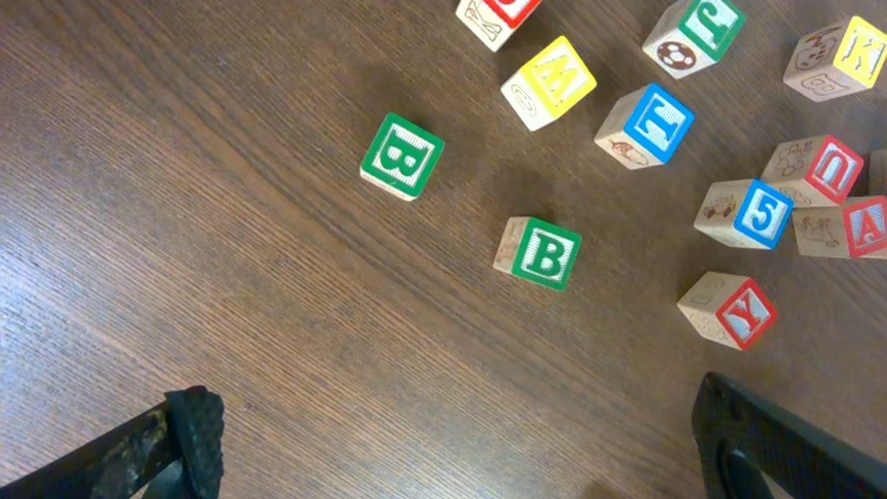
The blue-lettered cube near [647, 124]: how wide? roughly 39 millimetres
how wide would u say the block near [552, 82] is I'd put it at 39 millimetres.
